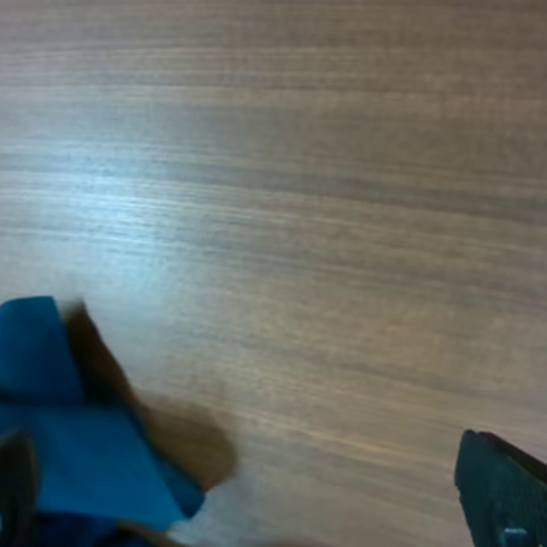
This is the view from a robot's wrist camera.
1. Would the gripper have to move left or right to meet the blue cloth at 8,386?
Left
2. What's the approach distance from the fingertips to the blue cloth at 8,386?
17.9 centimeters
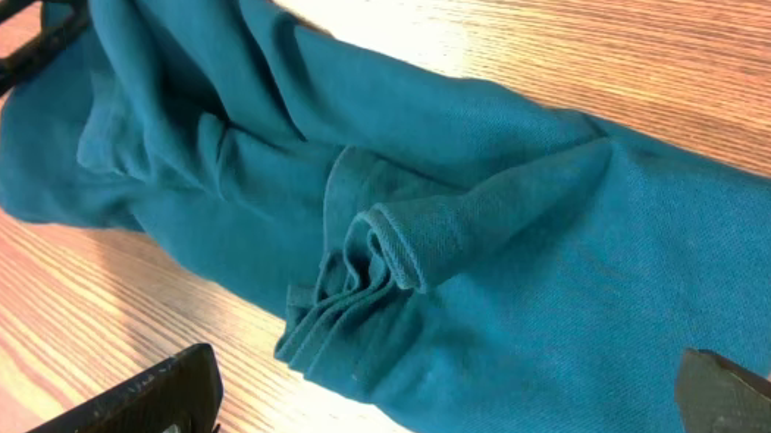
3. Would the gripper have to move left or right to meet the blue cloth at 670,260?
Right
4. What's the approach distance from the fingertips to the blue cloth?
10.1 centimeters
